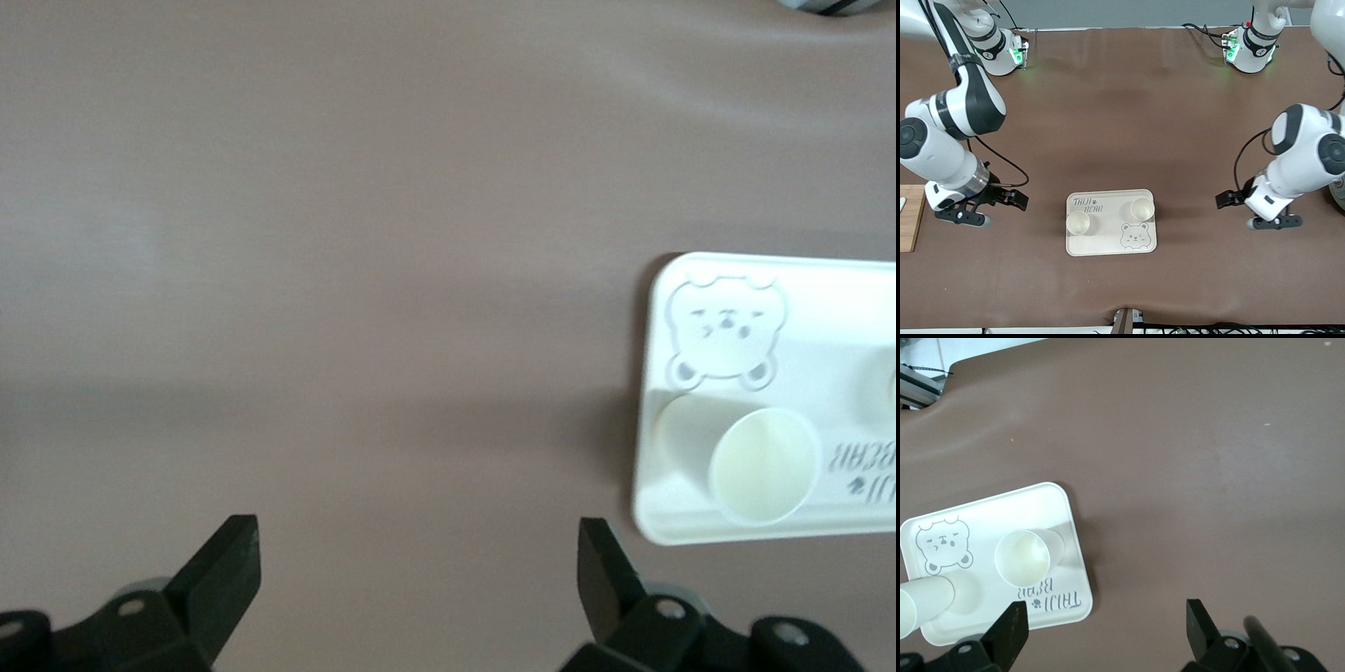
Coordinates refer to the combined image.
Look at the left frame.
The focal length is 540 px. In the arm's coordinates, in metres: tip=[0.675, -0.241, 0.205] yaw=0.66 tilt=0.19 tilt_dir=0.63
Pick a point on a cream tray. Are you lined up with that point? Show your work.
Cream tray: at (672, 519)
Where the gripper would land: (380, 405)
Gap right in the picture ≈ 0.219 m
Gap up in the picture ≈ -0.101 m
Picture right, in the arm's axes = (cos(yaw), sin(yaw)) = (cos(0.66), sin(0.66)) = (0.790, 0.613)
Picture up, in the arm's axes = (-sin(yaw), cos(yaw)) = (-0.613, 0.790)
Move = gap right × picture right + gap up × picture up = 0.219 × (0.790, 0.613) + (-0.101) × (-0.613, 0.790) = (0.235, 0.054) m
Goal = tip + move = (0.675, -0.241) + (0.235, 0.054) = (0.910, -0.187) m
Distance to move = √(0.235² + 0.054²) = 0.241 m
Lined up (within 0.02 m)? 0.241 ≥ 0.02, so no
